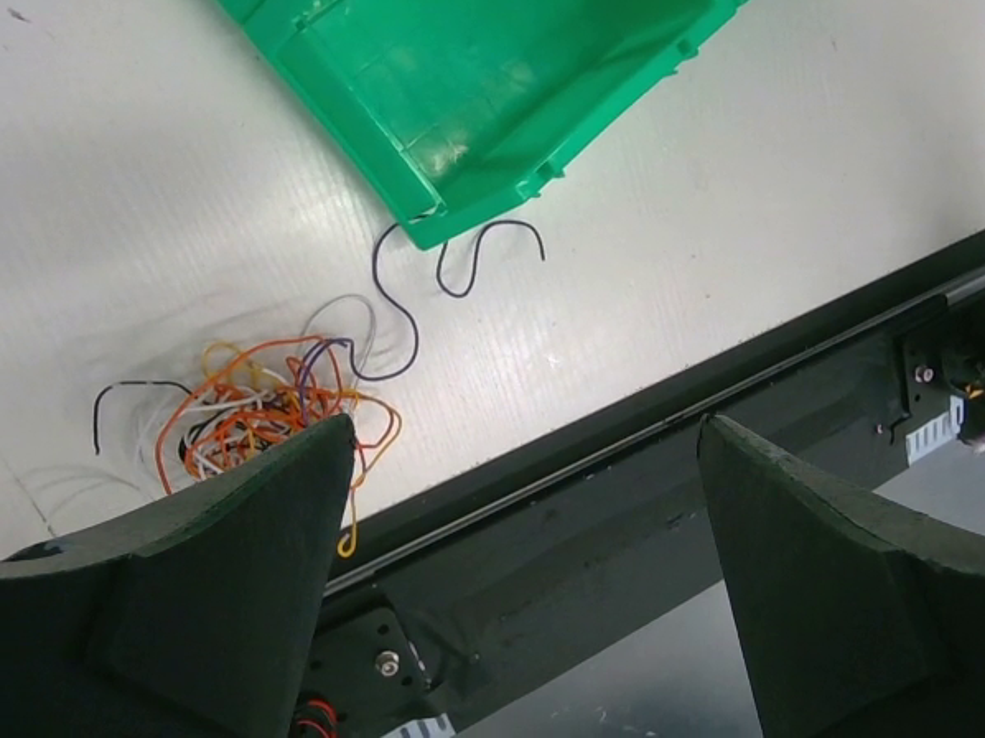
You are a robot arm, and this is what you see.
the green tray at x=463, y=70 left/right of gripper ... Left.
the green tray at x=463, y=70 ahead of fingertips along the approach axis ... 0.243 metres.
